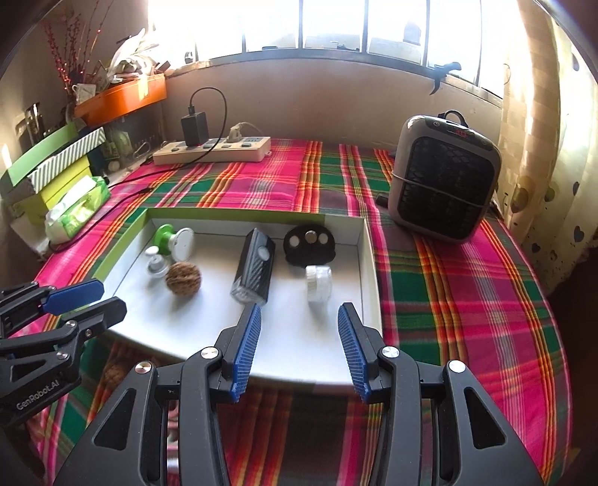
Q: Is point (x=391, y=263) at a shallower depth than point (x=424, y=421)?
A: No.
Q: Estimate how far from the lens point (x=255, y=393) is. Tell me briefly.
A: About 5.1 inches from the camera.
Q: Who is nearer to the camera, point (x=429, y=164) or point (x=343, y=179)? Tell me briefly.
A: Going with point (x=429, y=164).
